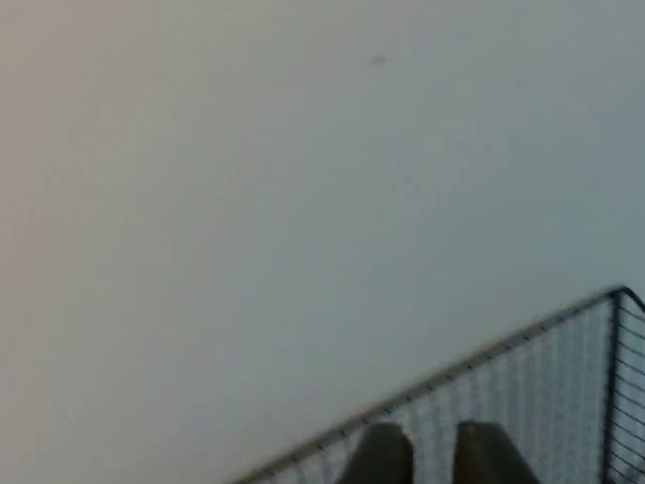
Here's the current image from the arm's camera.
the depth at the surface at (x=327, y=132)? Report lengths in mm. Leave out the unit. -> 428
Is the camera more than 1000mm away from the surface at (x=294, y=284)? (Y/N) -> N.
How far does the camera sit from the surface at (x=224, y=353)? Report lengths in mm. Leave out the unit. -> 431
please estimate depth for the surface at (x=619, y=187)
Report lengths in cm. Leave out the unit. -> 57.6
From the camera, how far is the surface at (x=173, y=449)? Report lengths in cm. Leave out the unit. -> 42.9
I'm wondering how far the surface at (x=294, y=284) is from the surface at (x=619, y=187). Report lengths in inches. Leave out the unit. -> 10.0
